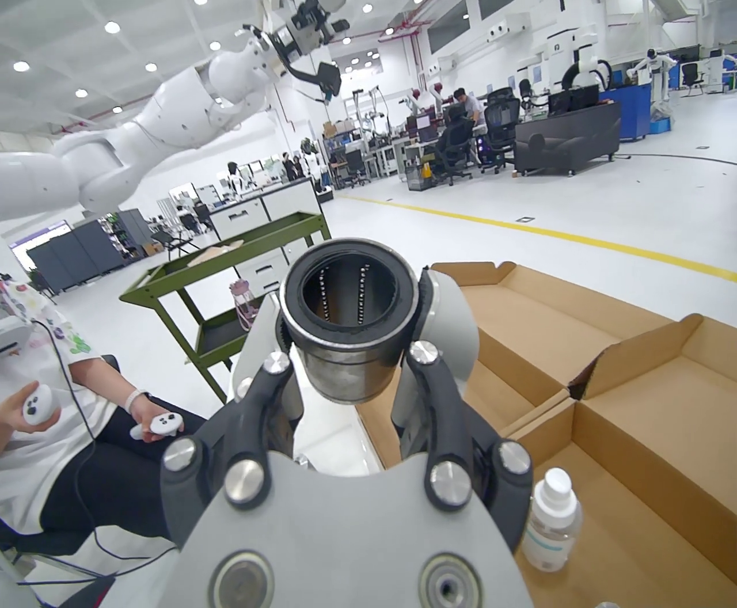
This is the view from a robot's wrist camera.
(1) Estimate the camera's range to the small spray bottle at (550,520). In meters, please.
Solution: About 0.170 m.
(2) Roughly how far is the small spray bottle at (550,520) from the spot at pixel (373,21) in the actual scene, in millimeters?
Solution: About 7794 mm.
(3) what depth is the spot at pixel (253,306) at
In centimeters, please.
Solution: About 121.8 cm.
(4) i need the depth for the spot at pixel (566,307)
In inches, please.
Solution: About 18.7 in.
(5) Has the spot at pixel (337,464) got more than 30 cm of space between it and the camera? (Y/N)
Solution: Y.
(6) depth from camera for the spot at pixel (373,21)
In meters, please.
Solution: About 5.378 m.
